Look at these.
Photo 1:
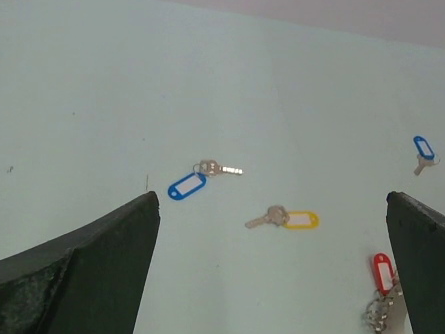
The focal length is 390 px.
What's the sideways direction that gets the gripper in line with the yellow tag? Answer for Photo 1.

right

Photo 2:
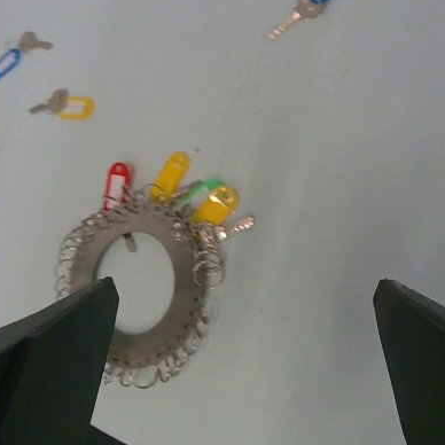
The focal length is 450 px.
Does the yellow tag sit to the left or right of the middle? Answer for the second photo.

left

